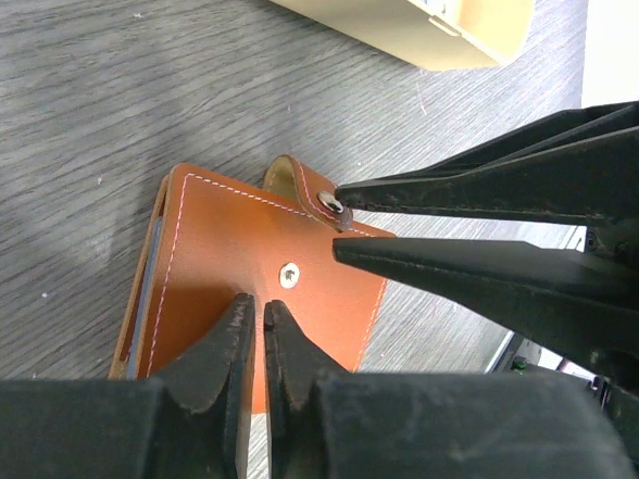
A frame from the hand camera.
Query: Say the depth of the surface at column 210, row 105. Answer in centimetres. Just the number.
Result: 14.5
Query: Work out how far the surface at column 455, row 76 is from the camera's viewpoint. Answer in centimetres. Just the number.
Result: 28.8
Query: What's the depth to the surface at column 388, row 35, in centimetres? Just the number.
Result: 18.1
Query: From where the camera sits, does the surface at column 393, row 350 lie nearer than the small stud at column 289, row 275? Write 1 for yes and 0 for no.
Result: 0
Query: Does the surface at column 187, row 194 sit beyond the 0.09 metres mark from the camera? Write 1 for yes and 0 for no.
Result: 1
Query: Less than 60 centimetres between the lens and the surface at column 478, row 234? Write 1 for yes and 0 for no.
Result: 1
